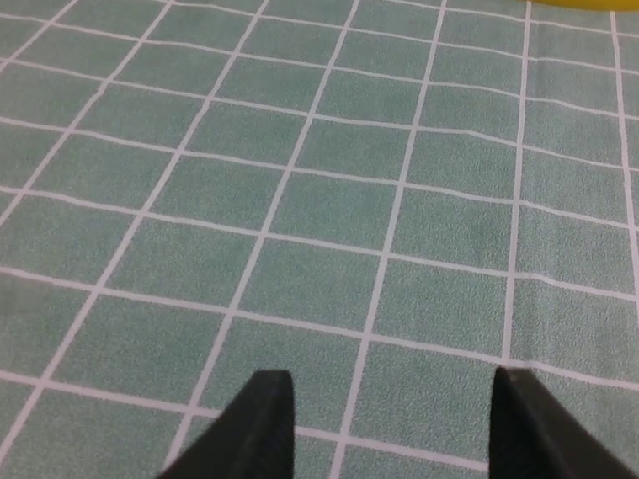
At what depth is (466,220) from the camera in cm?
30.5

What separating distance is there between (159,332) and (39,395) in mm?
41

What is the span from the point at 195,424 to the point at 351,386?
50 millimetres

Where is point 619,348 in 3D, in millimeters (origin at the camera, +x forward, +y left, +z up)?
(263, -105, -38)

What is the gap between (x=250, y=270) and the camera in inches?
11.10

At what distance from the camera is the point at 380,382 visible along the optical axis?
9.83 inches

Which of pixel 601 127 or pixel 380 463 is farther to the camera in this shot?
pixel 601 127

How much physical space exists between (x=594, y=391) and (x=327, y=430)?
0.09 m

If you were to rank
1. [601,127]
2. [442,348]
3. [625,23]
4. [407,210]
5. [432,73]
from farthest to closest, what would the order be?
[625,23]
[432,73]
[601,127]
[407,210]
[442,348]

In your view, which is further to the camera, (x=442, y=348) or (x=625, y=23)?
(x=625, y=23)

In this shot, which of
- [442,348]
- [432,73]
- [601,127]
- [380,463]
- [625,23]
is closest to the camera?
[380,463]

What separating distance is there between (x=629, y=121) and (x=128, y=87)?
0.780 feet

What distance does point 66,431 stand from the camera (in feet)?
0.77

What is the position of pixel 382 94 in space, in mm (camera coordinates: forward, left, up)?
(364, -30, 70)

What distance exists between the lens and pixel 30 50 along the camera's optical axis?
1.236 ft

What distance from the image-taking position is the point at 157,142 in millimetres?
332

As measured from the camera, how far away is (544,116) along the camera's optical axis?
0.36 m

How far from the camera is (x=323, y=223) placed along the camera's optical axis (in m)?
0.30

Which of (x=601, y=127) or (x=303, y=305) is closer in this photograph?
(x=303, y=305)

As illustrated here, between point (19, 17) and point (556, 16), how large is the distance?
0.29m

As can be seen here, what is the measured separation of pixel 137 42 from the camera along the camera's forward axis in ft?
1.26

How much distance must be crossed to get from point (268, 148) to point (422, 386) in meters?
0.13

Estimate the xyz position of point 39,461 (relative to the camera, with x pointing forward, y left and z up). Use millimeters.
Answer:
(229, 81, -64)
